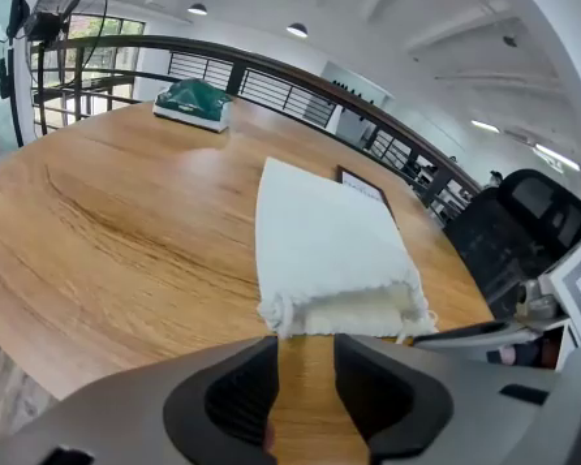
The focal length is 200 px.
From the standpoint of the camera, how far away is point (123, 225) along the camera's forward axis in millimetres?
159

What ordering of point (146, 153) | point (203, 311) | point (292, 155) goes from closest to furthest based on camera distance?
point (203, 311)
point (146, 153)
point (292, 155)

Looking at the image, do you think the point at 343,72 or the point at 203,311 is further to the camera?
the point at 343,72

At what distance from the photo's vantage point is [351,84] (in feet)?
17.19

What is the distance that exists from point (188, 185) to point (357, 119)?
691.6cm

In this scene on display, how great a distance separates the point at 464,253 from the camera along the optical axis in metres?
0.51

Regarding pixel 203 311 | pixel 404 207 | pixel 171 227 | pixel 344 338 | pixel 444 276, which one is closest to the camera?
pixel 344 338

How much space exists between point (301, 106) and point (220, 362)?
6828 millimetres

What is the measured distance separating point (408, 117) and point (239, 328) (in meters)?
7.30

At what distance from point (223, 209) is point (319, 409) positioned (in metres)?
0.22

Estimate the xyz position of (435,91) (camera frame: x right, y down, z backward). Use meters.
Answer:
(4.180, -4.269, -4.275)

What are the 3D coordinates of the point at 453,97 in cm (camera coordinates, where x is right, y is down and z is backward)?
(475.0, -416.3, -412.0)

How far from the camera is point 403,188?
0.75 m

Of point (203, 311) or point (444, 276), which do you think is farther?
point (444, 276)

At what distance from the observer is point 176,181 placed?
233 millimetres

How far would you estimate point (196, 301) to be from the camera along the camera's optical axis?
14.0 centimetres

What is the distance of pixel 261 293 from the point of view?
0.17 m

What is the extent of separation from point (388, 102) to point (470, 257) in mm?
6640

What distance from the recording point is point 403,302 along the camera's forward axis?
196mm

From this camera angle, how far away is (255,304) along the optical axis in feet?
0.52

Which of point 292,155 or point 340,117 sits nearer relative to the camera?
point 292,155

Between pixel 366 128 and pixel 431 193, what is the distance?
5.96 metres

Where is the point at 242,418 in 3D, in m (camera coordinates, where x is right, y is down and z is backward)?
(-0.022, 0.080, -0.064)
